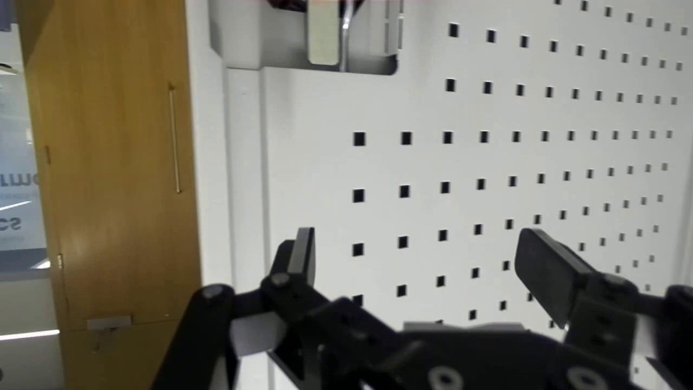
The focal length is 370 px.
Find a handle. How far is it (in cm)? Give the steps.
Location: (171, 90)
Edges: (171, 85), (178, 193)
Apparent size = √((178 - 171)² + (193 - 85)²) = 108 px
True size ≈ 68.4 cm
Depth = focal length × true size / apparent size = 370 × 68.4 / 108 = 234.3 cm
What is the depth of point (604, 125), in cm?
37.5
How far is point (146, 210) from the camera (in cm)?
238.8
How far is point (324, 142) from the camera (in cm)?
24.5
